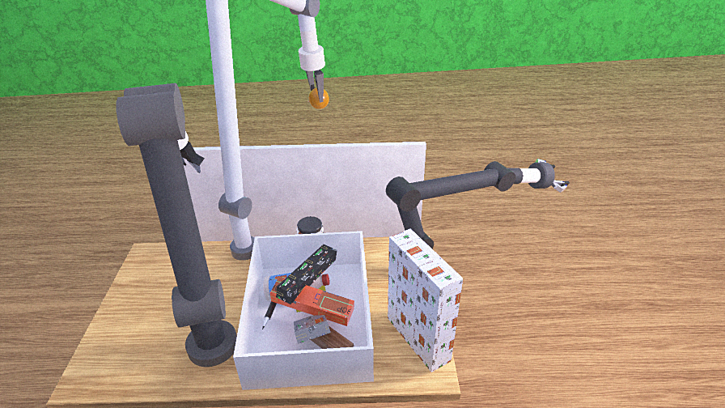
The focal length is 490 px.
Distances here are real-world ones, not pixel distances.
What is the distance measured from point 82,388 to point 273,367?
0.46 metres

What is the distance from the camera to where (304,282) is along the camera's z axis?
1.21m

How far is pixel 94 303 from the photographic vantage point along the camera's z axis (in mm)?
2305

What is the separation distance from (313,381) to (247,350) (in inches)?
6.89

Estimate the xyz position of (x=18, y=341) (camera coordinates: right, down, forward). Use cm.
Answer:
(-149.8, 59.7, 213.8)

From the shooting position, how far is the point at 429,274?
39.97 inches

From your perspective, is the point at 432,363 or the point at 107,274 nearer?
the point at 432,363

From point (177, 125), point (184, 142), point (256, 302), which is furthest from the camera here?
point (256, 302)

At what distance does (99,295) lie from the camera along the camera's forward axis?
2.35m

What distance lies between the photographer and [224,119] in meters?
1.25

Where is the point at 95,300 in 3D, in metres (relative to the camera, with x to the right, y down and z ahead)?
(-1.260, 0.457, 2.321)

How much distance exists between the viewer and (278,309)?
1307 mm

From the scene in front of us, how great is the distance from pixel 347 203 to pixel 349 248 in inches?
15.75

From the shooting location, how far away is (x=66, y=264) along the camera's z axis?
99.55 inches

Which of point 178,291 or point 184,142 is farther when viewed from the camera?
point 184,142

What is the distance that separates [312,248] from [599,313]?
149.2cm

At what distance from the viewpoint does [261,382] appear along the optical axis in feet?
3.63
